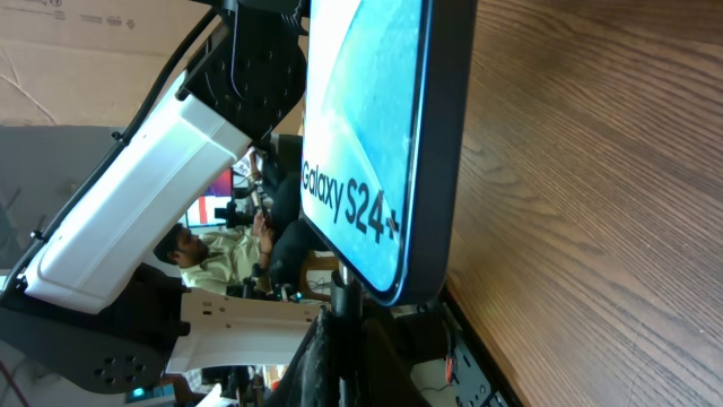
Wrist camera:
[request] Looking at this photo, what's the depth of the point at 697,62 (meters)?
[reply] about 0.252 meters
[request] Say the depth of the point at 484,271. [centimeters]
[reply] about 45.8 centimeters
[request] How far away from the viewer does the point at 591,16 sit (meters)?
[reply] about 0.320 meters
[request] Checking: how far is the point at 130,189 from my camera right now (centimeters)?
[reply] about 24.7 centimeters
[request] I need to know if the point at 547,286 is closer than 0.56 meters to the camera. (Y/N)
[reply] Y
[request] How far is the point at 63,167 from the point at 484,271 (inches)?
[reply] about 189.4 inches
